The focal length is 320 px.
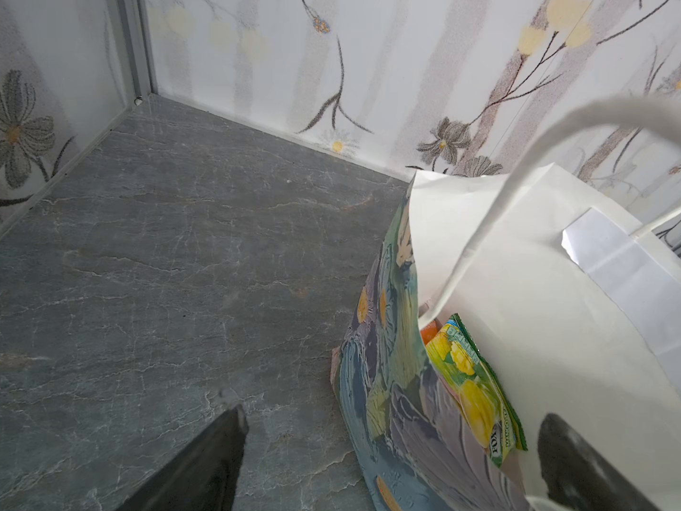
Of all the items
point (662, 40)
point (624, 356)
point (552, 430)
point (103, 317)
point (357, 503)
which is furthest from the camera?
point (662, 40)

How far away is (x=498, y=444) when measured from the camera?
0.274 meters

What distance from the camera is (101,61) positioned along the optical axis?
18.88 inches

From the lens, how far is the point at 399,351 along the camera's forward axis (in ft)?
0.488

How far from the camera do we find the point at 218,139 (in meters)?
0.516

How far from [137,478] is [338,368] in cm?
16.7

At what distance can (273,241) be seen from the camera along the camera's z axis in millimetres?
436

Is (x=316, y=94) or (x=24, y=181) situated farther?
(x=316, y=94)

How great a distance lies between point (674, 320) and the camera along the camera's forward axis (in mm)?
173

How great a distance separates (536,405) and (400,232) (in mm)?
230

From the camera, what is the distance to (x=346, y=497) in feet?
0.976

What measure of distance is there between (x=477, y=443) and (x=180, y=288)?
34.2cm

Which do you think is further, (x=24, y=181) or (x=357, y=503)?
(x=24, y=181)

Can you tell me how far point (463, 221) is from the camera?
20.1cm

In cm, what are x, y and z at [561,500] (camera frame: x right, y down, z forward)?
(5.6, 5.9, 7.5)

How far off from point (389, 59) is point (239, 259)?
361 millimetres

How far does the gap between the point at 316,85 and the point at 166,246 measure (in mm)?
326

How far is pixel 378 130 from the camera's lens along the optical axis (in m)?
0.572

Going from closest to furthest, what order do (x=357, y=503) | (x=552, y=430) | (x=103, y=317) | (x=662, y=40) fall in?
(x=552, y=430) < (x=357, y=503) < (x=103, y=317) < (x=662, y=40)

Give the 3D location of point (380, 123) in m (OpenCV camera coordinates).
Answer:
(0.075, -0.223, 0.564)

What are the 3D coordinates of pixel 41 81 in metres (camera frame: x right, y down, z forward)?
(-0.326, -0.182, 0.408)

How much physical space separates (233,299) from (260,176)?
19.5cm

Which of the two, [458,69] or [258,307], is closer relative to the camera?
[258,307]
